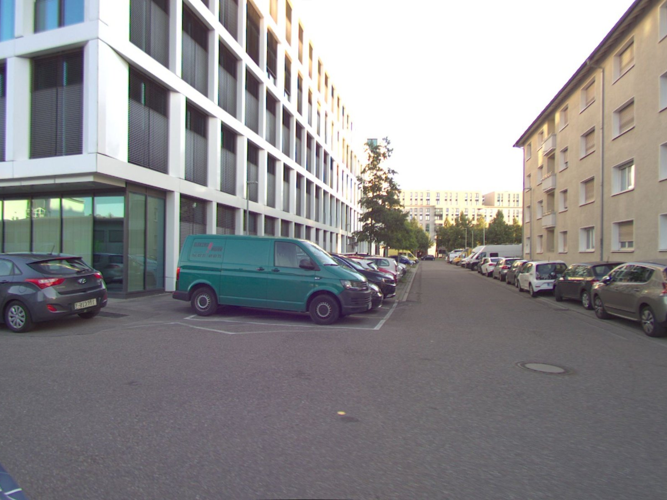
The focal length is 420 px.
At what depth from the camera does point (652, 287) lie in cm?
949

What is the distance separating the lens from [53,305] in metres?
7.51

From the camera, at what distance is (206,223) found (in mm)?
16559

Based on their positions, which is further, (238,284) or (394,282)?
(394,282)

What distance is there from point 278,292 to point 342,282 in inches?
58.6

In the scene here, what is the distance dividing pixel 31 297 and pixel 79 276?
35.7 inches

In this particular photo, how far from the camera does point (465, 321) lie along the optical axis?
10.4 m

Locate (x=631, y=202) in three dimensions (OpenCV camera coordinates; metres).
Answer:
(13.60, -2.12, 19.87)

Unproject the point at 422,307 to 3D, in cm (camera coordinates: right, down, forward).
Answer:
(291, 183, 1389)

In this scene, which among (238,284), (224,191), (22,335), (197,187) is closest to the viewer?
(22,335)

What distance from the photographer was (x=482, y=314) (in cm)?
1173

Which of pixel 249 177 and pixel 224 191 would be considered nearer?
pixel 224 191

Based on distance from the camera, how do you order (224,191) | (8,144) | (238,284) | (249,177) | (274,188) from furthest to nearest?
(274,188), (249,177), (224,191), (8,144), (238,284)

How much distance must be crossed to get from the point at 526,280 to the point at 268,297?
14.4 meters

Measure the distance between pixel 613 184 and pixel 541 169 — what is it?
14231mm

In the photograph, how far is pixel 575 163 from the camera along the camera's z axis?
88.0 feet

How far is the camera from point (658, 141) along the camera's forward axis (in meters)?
17.7

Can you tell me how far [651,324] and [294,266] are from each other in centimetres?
783

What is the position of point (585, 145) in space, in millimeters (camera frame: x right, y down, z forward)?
(15229, -6166, 26163)

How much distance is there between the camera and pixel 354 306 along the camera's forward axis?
9.08 metres

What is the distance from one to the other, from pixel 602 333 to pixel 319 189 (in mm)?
27583

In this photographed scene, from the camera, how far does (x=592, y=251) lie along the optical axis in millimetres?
24271

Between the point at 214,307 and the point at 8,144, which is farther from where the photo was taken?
the point at 8,144
